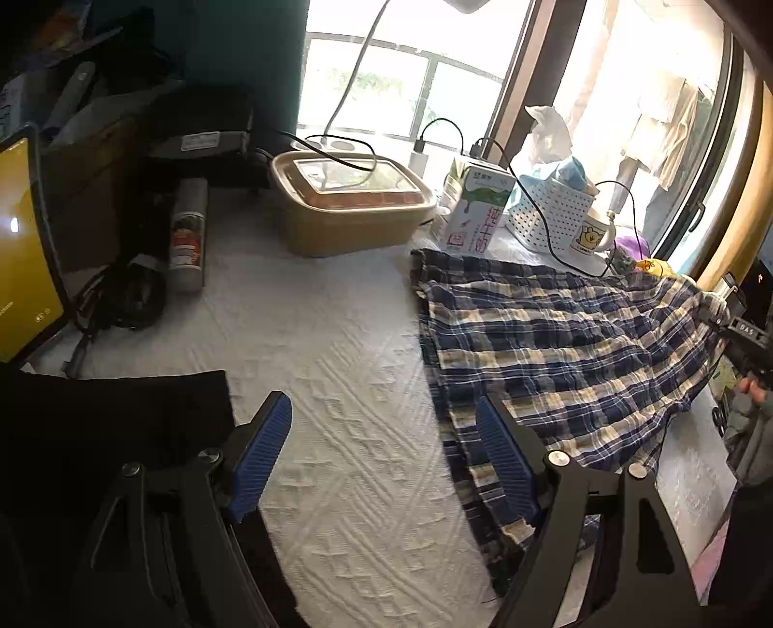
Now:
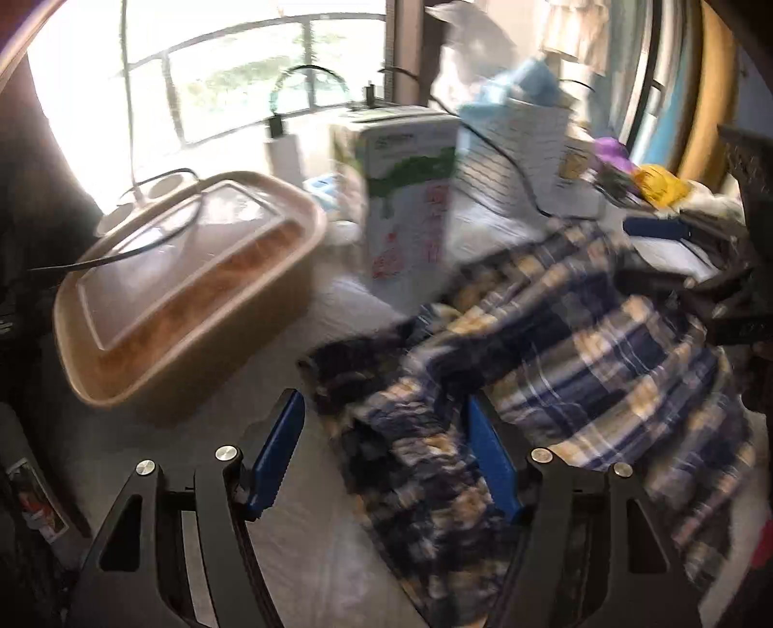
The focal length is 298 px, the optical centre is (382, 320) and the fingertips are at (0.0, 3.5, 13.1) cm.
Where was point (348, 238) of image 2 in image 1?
[443, 215]
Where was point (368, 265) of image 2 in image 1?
[447, 235]
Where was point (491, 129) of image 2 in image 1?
[535, 193]
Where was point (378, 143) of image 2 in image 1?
[474, 174]
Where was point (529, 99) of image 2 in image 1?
[563, 181]
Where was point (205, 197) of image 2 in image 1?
[376, 162]
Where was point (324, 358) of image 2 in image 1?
[426, 253]
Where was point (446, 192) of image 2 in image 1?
[499, 215]
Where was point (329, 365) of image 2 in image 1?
[428, 258]
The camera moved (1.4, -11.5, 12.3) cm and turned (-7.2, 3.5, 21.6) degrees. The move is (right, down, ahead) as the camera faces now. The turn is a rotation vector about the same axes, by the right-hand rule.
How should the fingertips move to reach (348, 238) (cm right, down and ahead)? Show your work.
In image 1: (443, 215)
Lens distortion: too large to triangulate
Depth by eye ~ 16.0 cm
Right of the camera = (x - centre x) * depth / focal length = (348 - 382) * 16.0 / 298 = -1.8 cm
Down from the camera = (y - centre y) * depth / focal length = (238 - 320) * 16.0 / 298 = -4.4 cm
From the fingertips = (right, down, depth) - fingertips = (-1.8, -4.4, 16.0) - (0.0, 3.5, 13.1) = (-1.8, -7.9, 2.9) cm
Between the fingers? no
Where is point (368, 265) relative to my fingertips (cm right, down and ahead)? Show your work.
In image 1: (447, 235)
Lens distortion: too large to triangulate
Depth by eye ~ 17.5 cm
Right of the camera = (x - centre x) * depth / focal length = (368 - 382) * 17.5 / 298 = -0.8 cm
Down from the camera = (y - centre y) * depth / focal length = (265 - 320) * 17.5 / 298 = -3.2 cm
From the fingertips = (right, down, depth) - fingertips = (-0.8, -3.2, 17.5) - (0.0, 3.5, 13.1) = (-0.8, -6.7, 4.4) cm
Between the fingers? no
